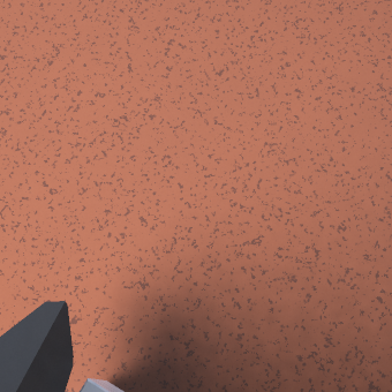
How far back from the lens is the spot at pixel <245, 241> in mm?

About 158 mm

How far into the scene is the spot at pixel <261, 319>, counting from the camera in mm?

About 152 mm

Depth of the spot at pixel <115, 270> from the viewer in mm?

About 158 mm

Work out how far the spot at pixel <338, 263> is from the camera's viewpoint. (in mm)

About 155 mm

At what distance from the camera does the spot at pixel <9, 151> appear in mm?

About 168 mm

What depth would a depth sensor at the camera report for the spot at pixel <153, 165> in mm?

About 165 mm

